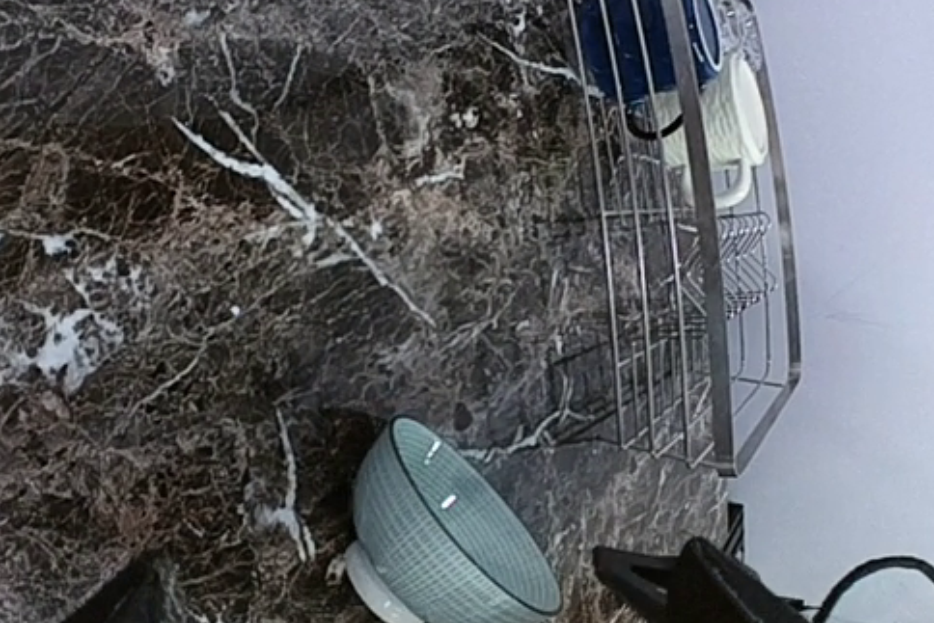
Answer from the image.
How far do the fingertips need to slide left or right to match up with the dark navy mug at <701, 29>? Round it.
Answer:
Around 20 centimeters right.
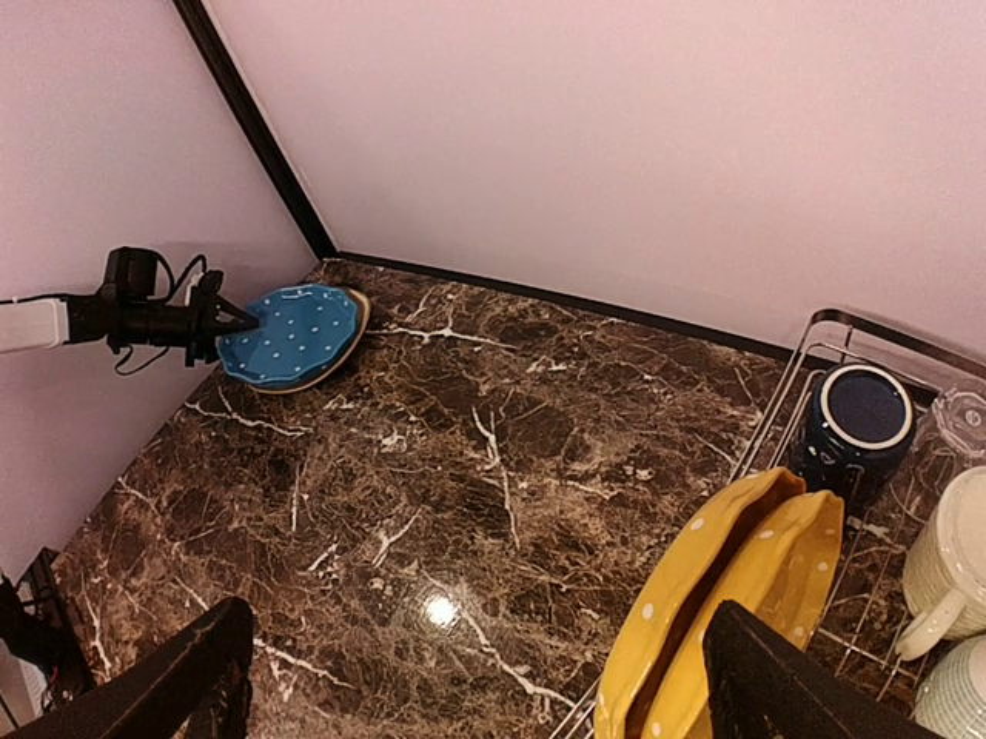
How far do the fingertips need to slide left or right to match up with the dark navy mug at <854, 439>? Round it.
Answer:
Around 24 centimeters right.
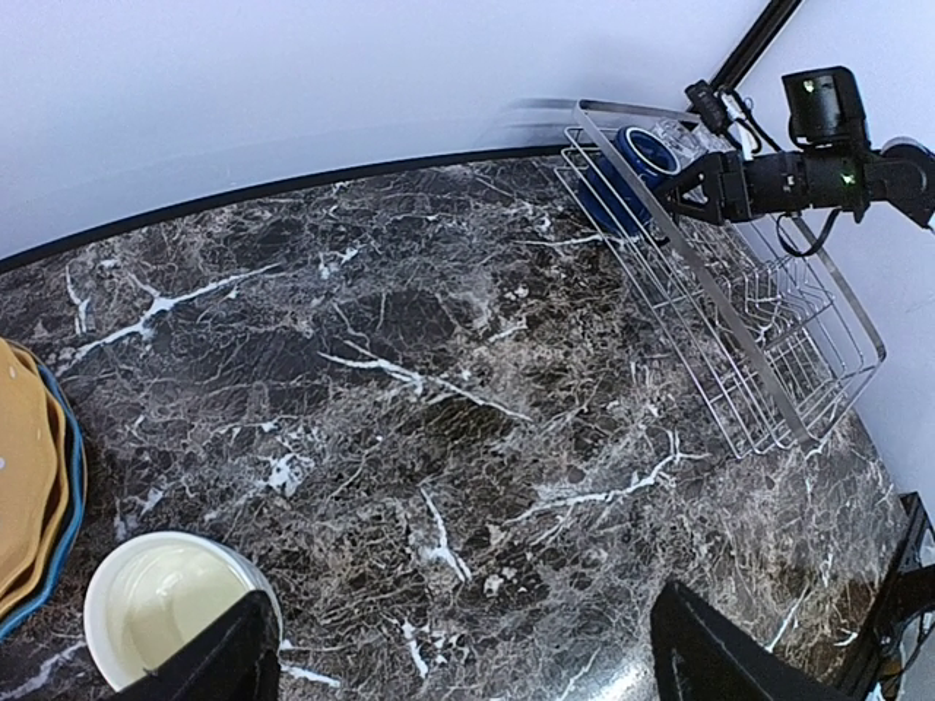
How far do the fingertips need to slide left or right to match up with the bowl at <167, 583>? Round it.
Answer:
Around 18 centimeters left.
